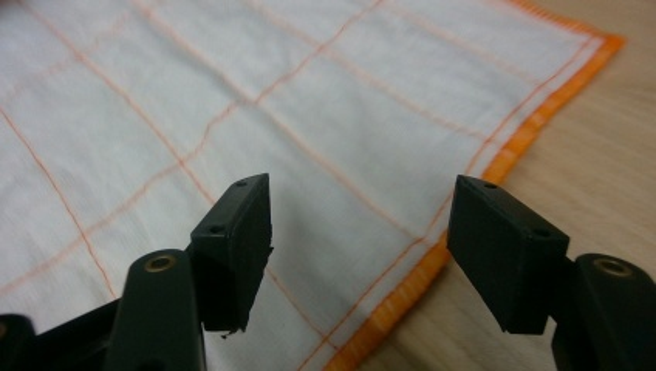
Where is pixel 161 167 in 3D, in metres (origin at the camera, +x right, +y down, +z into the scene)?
(-0.070, -0.007, 0.143)

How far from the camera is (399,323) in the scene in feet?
0.348

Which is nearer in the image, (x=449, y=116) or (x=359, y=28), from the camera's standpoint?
(x=449, y=116)

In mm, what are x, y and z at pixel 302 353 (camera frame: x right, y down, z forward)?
(-8, 52, 104)

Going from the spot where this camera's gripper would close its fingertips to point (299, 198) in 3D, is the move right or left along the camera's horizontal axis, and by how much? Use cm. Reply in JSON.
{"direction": "left", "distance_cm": 2.0}

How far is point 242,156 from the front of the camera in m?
0.142

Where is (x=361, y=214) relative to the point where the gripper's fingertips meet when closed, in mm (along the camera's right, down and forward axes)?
(4, 4, 13)

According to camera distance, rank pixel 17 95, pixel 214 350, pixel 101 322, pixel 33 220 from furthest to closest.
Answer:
pixel 17 95
pixel 33 220
pixel 214 350
pixel 101 322

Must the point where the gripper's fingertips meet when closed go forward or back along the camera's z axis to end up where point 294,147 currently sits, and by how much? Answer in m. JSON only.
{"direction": "forward", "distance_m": 0.029}

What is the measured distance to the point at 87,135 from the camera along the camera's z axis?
0.511 ft

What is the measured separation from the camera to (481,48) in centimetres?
16.0

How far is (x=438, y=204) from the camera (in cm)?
12.4

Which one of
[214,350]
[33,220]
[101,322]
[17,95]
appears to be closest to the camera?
[101,322]

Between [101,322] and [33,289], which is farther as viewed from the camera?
[33,289]

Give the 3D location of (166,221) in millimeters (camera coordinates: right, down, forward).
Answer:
(-63, 14, 130)

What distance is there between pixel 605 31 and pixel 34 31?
0.311 meters

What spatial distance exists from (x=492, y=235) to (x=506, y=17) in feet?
0.473

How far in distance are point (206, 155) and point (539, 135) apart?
0.137 meters

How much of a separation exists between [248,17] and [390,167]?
12.4 centimetres

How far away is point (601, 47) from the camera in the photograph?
6.06 inches

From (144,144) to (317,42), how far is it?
9.7 centimetres

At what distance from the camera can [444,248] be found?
4.59 inches

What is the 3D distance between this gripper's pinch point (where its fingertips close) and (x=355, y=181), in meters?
0.021

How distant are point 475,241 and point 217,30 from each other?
0.566 feet

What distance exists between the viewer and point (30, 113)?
167 mm

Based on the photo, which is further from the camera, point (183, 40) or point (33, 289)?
point (183, 40)

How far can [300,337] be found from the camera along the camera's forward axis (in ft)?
0.349
